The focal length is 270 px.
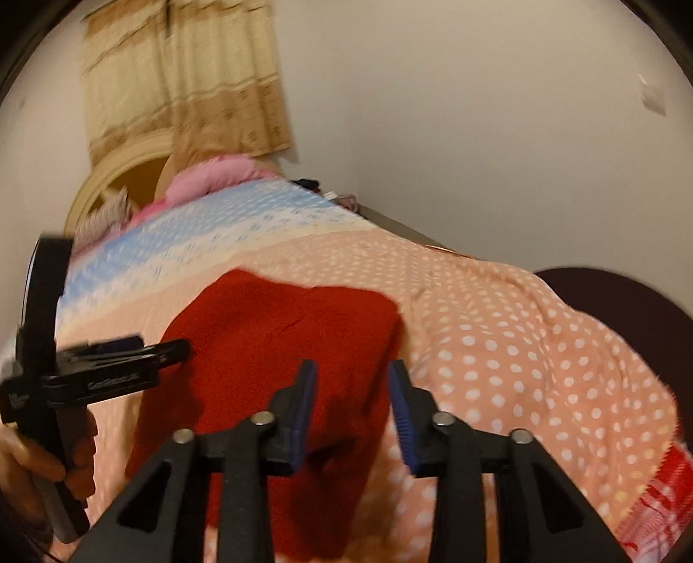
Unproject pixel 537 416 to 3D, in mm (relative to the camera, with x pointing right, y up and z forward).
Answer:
(148, -102, 149)

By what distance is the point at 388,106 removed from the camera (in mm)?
1395

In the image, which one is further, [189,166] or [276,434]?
[189,166]

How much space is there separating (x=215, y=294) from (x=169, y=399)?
0.419 ft

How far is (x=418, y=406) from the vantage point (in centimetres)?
8.2

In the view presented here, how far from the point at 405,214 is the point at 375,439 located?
5.573 ft

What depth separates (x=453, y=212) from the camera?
4.312 ft

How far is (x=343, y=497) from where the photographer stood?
11.6 cm

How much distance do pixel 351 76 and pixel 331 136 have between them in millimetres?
526

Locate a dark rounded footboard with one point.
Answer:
(622, 306)

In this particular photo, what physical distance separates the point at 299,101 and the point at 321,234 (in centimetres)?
174.4

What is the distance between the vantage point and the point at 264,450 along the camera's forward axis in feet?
0.207

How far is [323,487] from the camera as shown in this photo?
0.114 m

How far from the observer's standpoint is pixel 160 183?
4.767 ft

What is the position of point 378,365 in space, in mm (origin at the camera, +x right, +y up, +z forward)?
(23, -59, 183)

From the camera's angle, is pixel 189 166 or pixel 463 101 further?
pixel 189 166

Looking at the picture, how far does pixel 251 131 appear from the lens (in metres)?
1.599

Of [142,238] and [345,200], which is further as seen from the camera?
[345,200]
